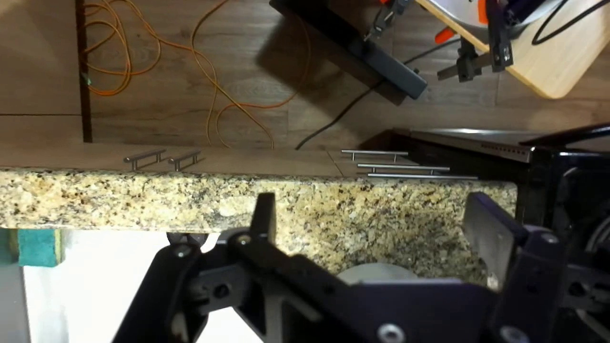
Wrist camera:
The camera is 54.1cm above the counter.
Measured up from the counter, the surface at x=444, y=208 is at 0.0cm.
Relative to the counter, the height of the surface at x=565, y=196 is 5.5cm.
